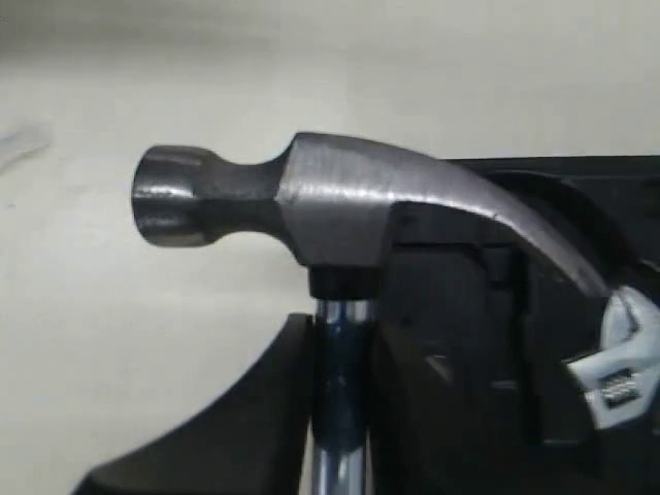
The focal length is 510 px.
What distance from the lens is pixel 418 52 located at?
0.272 m

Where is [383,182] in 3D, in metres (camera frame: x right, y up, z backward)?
(0.010, 0.008, -0.093)

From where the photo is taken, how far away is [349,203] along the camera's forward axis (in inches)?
3.59

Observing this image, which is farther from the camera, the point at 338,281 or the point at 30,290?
the point at 30,290

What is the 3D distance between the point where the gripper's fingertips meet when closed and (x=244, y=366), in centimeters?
13.7

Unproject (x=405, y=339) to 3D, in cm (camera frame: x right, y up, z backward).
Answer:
(1.6, -2.3, -10.3)

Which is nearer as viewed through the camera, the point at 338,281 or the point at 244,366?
the point at 338,281

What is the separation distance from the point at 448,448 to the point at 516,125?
0.237m

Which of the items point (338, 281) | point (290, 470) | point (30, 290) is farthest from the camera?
point (30, 290)

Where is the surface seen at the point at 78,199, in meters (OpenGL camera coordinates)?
(-0.122, 0.012, -0.249)

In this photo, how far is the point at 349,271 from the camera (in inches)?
3.82

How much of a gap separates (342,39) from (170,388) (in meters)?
0.195

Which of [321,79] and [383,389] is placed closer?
[383,389]

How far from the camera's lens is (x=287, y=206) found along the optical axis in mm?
90

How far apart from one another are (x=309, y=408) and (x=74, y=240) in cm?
18.9

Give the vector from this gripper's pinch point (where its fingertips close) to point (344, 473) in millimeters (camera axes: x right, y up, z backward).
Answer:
(2, -16, 18)

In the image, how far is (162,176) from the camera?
95 mm

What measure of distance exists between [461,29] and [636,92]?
0.333 feet

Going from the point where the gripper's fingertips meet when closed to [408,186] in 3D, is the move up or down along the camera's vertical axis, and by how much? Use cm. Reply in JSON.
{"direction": "up", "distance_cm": 4.1}

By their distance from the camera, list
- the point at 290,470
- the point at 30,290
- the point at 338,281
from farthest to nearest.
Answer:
1. the point at 30,290
2. the point at 338,281
3. the point at 290,470

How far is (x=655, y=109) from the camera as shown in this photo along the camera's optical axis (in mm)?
278

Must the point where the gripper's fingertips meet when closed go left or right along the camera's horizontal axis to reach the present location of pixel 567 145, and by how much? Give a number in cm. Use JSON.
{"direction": "right", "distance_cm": 12.5}

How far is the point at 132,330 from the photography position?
9.58 inches

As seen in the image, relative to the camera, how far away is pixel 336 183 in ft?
0.300

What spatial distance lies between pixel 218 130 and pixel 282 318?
0.100 m

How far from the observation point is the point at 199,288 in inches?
9.77

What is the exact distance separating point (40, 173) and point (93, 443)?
130 mm
